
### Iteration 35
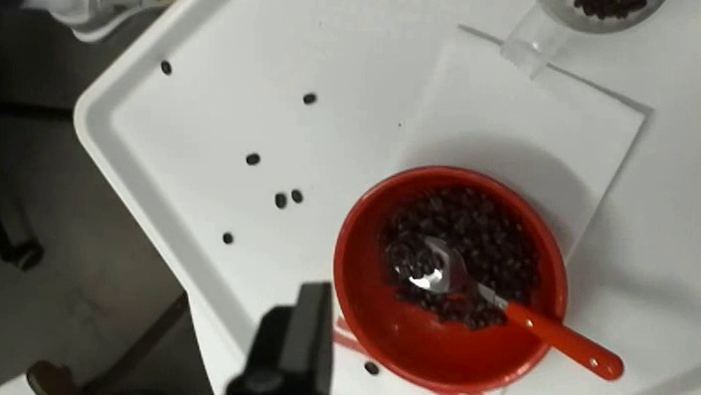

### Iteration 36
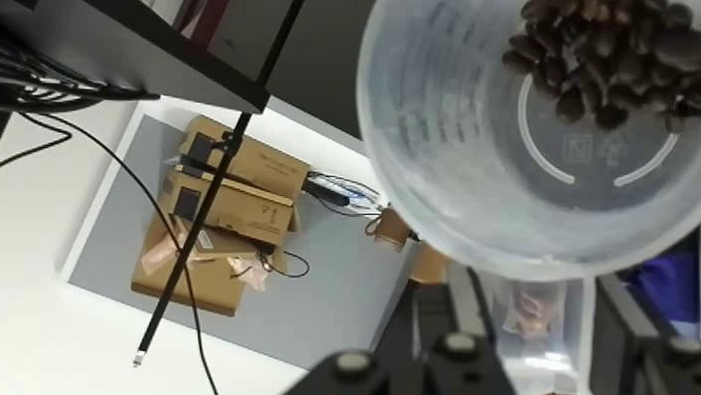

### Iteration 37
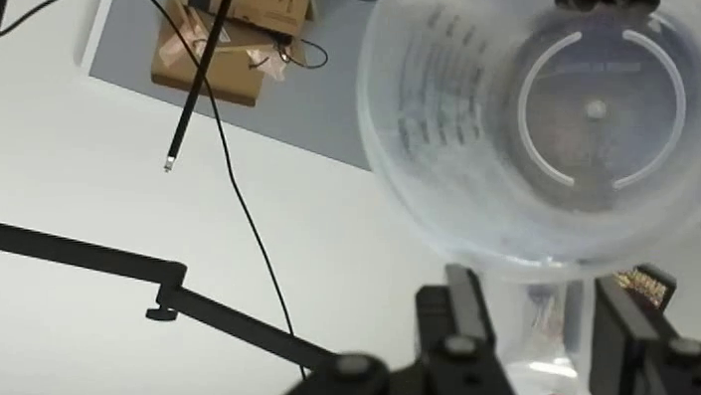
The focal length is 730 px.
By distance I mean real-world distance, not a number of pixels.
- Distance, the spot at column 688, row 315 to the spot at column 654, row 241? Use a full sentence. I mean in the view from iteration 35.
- Going straight from the spot at column 688, row 315 to the spot at column 654, row 241 covers 6.0 centimeters.
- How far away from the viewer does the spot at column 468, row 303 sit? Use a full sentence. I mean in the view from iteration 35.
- The camera's distance to the spot at column 468, row 303 comes out to 54.1 centimeters.
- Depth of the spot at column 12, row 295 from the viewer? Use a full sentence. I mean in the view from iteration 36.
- Relative to the camera, the spot at column 12, row 295 sits at a depth of 221.3 centimeters.
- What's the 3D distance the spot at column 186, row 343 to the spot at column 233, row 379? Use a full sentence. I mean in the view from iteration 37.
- The distance of the spot at column 186, row 343 from the spot at column 233, row 379 is about 25.4 centimeters.
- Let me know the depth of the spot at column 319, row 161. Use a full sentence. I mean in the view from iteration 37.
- The depth of the spot at column 319, row 161 is 244.6 centimeters.
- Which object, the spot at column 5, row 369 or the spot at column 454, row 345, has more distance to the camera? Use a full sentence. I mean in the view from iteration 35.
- Of the spot at column 5, row 369 and the spot at column 454, row 345, the more distant from the viewpoint is the spot at column 5, row 369.
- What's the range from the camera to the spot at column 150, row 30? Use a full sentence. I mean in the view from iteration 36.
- The camera's distance to the spot at column 150, row 30 comes out to 45.6 centimeters.
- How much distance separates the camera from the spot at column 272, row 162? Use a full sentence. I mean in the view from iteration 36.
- The spot at column 272, row 162 sits 192.8 centimeters from the camera.
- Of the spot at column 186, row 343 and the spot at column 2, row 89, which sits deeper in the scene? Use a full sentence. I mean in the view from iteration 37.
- Of the two, the spot at column 186, row 343 and the spot at column 2, row 89, the farther is the spot at column 186, row 343.
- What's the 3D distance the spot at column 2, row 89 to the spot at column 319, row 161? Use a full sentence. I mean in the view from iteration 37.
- The real-world distance between the spot at column 2, row 89 and the spot at column 319, row 161 is approximately 97.0 centimeters.
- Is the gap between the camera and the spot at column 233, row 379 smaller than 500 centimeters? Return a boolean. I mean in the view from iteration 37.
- True
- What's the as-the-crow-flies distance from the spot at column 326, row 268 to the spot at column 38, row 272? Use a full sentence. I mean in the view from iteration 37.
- A straight line from the spot at column 326, row 268 to the spot at column 38, row 272 would be 96.3 centimeters long.
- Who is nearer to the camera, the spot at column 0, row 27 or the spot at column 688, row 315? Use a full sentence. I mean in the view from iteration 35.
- Looking at the spot at column 0, row 27 and the spot at column 688, row 315, what sits nearer the lens is the spot at column 688, row 315.
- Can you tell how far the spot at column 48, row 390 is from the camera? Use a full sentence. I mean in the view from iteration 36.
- The spot at column 48, row 390 appears at a camera distance of 225.6 centimeters.
